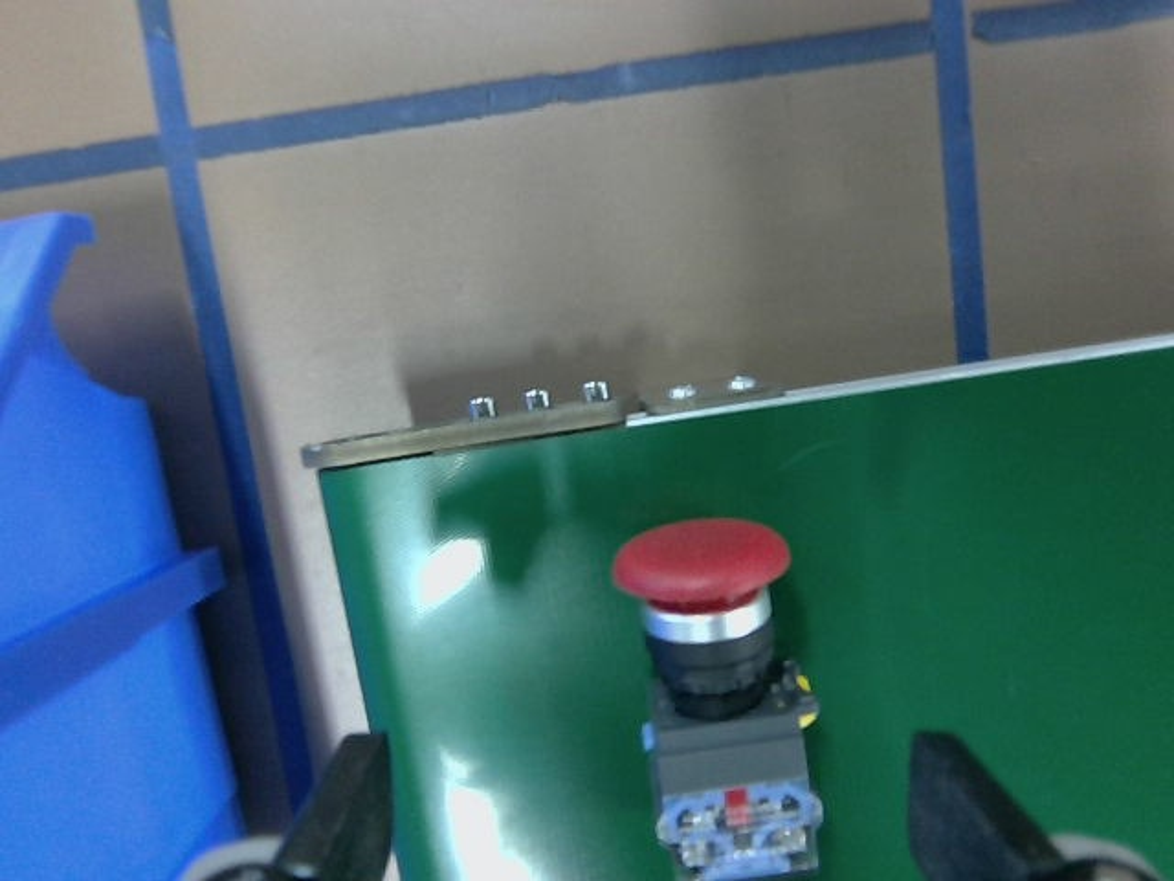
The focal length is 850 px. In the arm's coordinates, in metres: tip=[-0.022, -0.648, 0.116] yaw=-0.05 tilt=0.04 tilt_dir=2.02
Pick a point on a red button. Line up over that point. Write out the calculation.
Red button: at (686, 568)
Going straight down, the gripper lands at: (647, 659)
Offset right in the image ≈ 0.010 m
Offset up in the image ≈ 0.025 m
Image right, in the arm's axes = (cos(yaw), sin(yaw)) = (cos(-0.05), sin(-0.05)) = (0.999, -0.050)
Image up, in the arm's axes = (-sin(yaw), cos(yaw)) = (0.050, 0.999)
Move = offset right × image right + offset up × image up = 0.010 × (0.999, -0.050) + 0.025 × (0.050, 0.999) = (0.011, 0.024) m
New position = tip + move = (-0.022, -0.648) + (0.011, 0.024) = (-0.011, -0.624) m
Distance to move = √(0.011² + 0.024²) = 0.026 m
Already lined up (within 0.02 m)? 0.026 ≥ 0.02, so no
